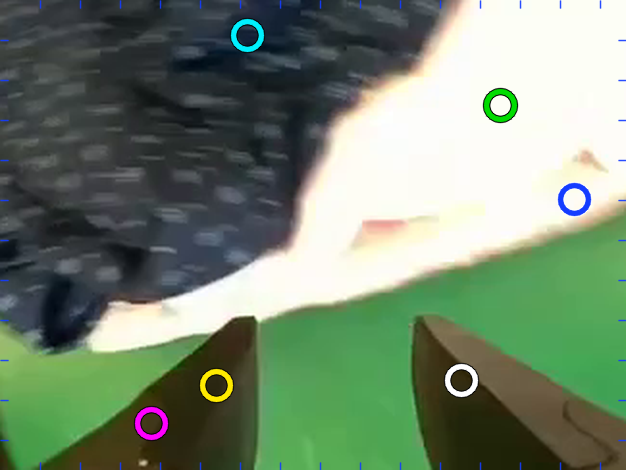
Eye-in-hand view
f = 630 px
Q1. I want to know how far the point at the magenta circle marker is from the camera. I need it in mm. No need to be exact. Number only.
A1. 64

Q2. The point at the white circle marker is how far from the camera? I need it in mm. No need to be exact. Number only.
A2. 87

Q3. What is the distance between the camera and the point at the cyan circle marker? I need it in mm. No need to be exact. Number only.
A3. 229

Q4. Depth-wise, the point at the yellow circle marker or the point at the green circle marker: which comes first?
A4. point at the yellow circle marker

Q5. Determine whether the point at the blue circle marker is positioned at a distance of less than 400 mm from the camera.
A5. yes

